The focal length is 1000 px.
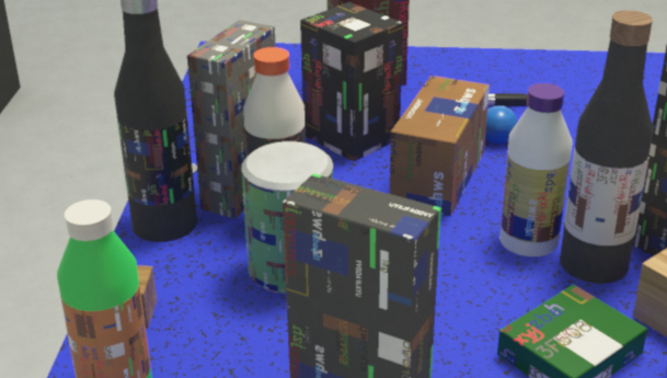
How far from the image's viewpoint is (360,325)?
0.648m

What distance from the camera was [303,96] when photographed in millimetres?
1047

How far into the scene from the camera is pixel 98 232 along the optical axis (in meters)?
0.664

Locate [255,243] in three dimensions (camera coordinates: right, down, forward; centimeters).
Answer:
(-6.4, 4.5, 82.4)

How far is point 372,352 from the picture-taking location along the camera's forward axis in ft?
2.146

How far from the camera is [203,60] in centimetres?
86.3

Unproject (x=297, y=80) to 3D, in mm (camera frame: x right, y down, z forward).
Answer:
(-43, -129, 1191)

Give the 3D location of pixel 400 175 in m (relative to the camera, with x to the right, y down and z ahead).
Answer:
(0.063, -0.012, 0.936)

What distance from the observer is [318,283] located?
2.126ft

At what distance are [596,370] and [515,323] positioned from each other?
7.1cm

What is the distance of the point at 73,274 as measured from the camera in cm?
67.3

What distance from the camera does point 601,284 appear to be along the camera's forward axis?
33.44 inches

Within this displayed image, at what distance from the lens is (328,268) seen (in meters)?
0.638

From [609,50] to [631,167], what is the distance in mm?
96

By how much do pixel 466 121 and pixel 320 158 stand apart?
0.181 metres
